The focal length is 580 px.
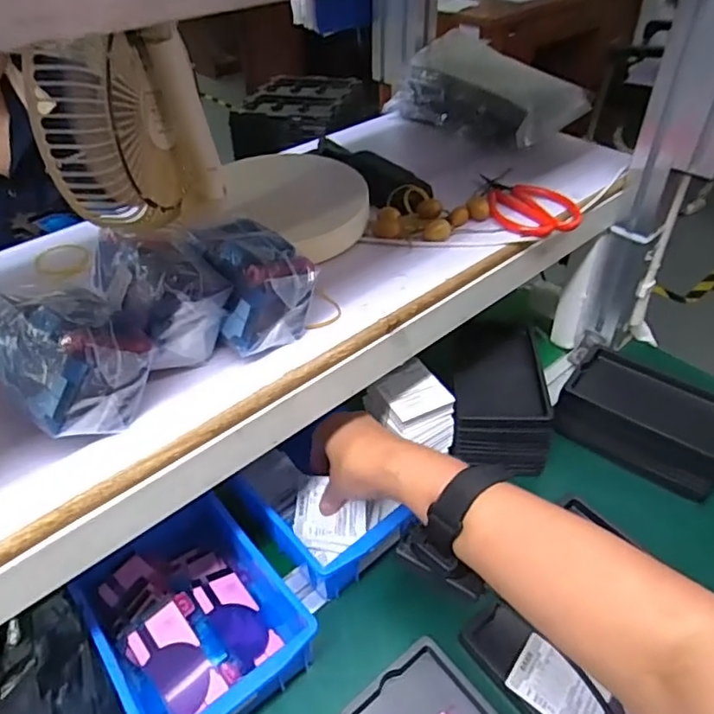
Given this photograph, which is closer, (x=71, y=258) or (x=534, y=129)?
(x=71, y=258)

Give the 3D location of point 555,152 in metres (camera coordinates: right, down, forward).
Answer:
(0.218, -0.224, 0.636)

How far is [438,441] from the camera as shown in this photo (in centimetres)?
56.1

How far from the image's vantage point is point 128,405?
0.345m

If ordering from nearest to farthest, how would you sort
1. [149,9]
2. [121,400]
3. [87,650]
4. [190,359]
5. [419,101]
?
[149,9] → [121,400] → [190,359] → [87,650] → [419,101]

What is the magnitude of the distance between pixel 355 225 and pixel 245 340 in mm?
179

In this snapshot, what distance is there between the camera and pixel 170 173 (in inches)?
19.72

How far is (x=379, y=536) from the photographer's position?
0.476 meters

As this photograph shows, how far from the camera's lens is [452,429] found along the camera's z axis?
22.20 inches

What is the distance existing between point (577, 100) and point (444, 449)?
1.366 ft

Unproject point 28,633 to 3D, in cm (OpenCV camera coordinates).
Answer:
(-24.0, 20.2, 42.4)

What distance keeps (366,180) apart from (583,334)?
0.355 m

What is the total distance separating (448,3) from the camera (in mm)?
2172

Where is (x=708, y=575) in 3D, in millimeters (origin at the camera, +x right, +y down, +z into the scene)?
(351, 218, 578)

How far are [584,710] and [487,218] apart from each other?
0.404 meters

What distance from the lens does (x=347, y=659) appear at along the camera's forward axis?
470mm

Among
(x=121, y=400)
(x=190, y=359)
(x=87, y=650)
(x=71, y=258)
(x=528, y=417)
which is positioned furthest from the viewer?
(x=528, y=417)

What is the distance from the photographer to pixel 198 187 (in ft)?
1.654

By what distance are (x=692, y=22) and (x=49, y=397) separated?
1.899 ft

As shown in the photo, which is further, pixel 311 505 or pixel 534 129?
pixel 534 129

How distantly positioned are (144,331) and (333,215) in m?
0.219

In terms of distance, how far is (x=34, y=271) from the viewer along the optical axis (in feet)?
1.590

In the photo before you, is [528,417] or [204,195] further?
[528,417]
